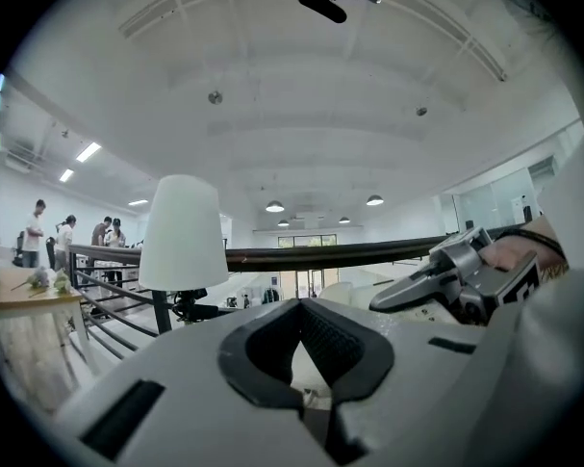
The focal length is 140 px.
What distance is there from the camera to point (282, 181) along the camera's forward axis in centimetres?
518.7

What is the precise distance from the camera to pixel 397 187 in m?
4.540

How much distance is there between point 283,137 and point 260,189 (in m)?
2.684

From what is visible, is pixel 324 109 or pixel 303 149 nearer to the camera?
pixel 324 109

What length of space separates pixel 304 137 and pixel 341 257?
3.660 m

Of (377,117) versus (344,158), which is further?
(344,158)

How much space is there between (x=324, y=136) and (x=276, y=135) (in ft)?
3.891

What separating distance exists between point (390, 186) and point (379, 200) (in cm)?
186.5

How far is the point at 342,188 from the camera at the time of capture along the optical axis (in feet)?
18.341

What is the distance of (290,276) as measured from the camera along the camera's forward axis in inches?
338.14

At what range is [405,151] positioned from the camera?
3.294 metres

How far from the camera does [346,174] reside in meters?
4.716

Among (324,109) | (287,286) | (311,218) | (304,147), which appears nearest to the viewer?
(324,109)

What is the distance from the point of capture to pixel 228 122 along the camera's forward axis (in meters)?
2.593

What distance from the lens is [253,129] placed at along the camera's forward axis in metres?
2.879

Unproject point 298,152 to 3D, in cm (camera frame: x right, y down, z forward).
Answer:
(18.1, -228.1, 375.5)

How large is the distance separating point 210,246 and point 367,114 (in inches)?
148.39

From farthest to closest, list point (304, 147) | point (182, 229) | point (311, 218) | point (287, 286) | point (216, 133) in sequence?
point (287, 286) → point (311, 218) → point (304, 147) → point (216, 133) → point (182, 229)

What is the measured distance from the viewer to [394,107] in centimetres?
201.6

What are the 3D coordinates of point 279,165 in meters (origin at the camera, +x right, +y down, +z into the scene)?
(-0.402, -2.154, 4.297)

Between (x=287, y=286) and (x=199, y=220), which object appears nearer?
(x=199, y=220)

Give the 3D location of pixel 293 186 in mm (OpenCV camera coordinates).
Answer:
(70, -1853, 5517)

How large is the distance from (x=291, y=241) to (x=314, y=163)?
14.645ft
